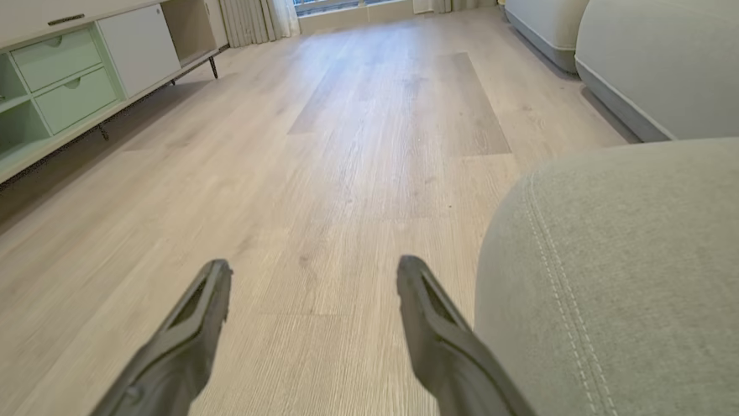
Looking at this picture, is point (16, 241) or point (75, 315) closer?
point (75, 315)

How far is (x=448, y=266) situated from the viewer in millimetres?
815

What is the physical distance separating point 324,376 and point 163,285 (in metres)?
0.444

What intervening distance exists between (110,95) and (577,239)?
178.0 centimetres

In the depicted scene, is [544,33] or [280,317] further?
[544,33]

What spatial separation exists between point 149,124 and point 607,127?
1815 mm

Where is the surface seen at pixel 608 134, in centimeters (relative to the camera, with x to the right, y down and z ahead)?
(62.5, -19.3, 119.2)

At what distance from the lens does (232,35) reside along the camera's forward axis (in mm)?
3313

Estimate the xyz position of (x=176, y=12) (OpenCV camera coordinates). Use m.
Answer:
(-1.049, -1.075, 2.151)

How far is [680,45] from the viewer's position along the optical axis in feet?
2.891

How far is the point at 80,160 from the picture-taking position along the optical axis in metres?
1.593

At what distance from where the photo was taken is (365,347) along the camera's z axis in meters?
0.674

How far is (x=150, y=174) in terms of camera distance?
4.494 feet

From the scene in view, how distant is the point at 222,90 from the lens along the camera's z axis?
2198mm

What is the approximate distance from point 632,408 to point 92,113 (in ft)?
5.818

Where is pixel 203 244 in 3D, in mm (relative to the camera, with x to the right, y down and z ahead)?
(-396, 90, 965)

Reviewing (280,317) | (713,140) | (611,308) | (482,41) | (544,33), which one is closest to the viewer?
(611,308)

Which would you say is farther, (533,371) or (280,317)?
(280,317)

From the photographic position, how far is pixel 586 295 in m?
0.257

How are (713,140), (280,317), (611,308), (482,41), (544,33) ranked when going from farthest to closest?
(482,41), (544,33), (280,317), (713,140), (611,308)

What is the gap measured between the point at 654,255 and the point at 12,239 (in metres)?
1.496

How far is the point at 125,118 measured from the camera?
2041mm

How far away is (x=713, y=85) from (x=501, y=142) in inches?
19.64
